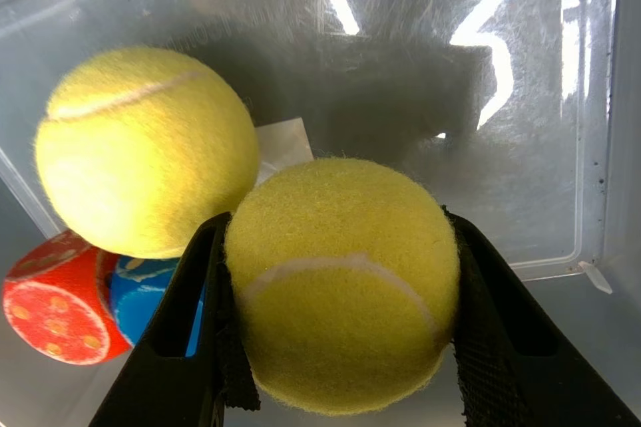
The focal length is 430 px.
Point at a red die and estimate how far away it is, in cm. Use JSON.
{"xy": [54, 284], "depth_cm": 15.9}
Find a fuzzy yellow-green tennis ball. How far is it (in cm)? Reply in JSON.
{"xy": [146, 140], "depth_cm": 11.5}
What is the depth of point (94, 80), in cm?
11.5
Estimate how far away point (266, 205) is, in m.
0.106
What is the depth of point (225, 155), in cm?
12.5
